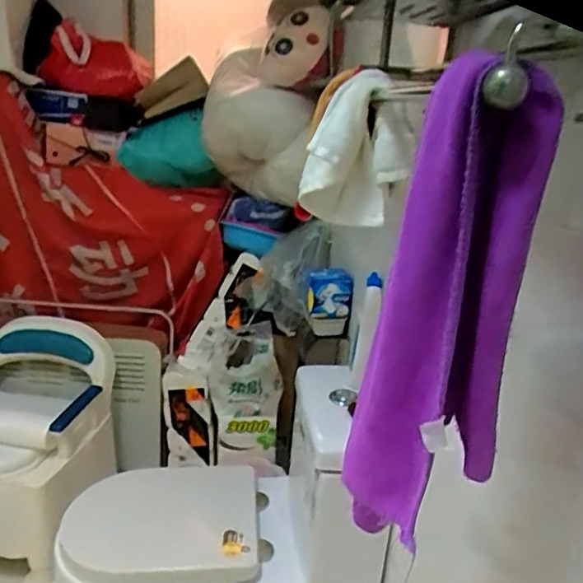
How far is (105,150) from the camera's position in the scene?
2186 mm

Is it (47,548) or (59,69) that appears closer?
(47,548)

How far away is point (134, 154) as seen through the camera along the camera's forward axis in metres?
2.211

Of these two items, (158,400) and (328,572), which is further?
(158,400)

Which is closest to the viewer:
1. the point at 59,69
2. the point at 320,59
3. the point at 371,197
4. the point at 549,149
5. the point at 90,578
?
the point at 549,149

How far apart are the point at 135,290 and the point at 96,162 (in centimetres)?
50.2

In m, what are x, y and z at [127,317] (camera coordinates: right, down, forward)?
(-0.606, 0.096, 2.099)

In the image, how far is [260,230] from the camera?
2054 mm

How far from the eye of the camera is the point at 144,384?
2.038m

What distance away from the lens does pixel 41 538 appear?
1.595 m

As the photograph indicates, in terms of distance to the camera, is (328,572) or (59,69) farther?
(59,69)

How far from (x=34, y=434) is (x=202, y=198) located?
0.994 m

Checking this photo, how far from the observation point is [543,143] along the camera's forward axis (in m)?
0.437

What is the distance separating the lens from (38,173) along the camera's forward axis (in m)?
2.026

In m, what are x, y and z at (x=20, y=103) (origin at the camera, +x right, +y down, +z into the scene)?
(-0.978, -0.678, 2.051)

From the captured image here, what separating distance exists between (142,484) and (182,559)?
0.308 metres

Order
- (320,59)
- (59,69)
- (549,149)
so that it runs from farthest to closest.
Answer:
(59,69) → (320,59) → (549,149)

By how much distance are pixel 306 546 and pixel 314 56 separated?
143.1cm

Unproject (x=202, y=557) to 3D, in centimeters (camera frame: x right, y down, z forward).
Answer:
(-18.5, 54.9, 117.5)

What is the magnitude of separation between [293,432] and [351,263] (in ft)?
2.019

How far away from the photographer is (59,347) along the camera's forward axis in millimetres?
1966

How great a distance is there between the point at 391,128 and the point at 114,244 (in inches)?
62.13

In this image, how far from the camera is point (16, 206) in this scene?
81.65 inches
